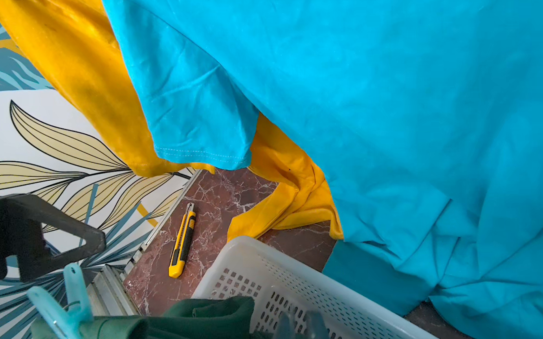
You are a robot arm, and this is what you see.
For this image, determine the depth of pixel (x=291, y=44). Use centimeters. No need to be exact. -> ~20 centimeters.
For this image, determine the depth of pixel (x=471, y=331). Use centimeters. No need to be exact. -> ~27 centimeters.
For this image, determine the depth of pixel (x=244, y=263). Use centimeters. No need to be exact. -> ~40 centimeters.
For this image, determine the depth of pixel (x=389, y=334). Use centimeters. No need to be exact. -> ~25 centimeters.
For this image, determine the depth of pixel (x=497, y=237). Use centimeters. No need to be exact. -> ~26 centimeters.
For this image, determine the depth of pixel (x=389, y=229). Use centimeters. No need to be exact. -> ~36 centimeters.
